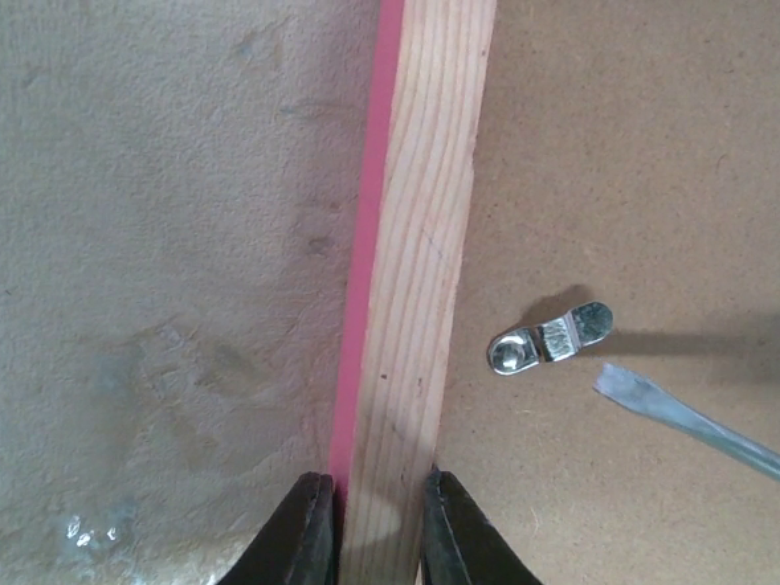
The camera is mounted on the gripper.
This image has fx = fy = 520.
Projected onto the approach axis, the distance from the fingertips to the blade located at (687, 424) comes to 0.013 m.
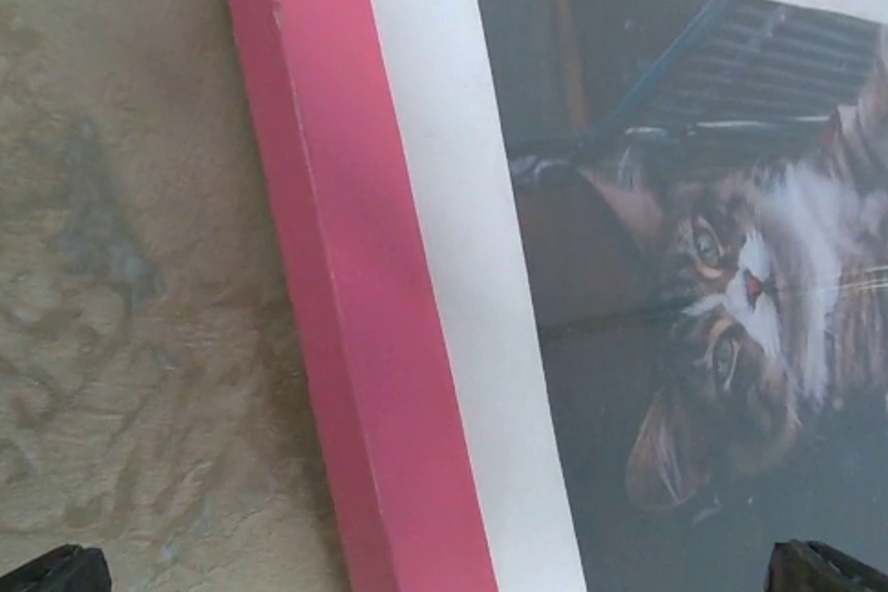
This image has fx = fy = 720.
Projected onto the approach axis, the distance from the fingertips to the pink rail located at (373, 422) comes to 0.043 m.
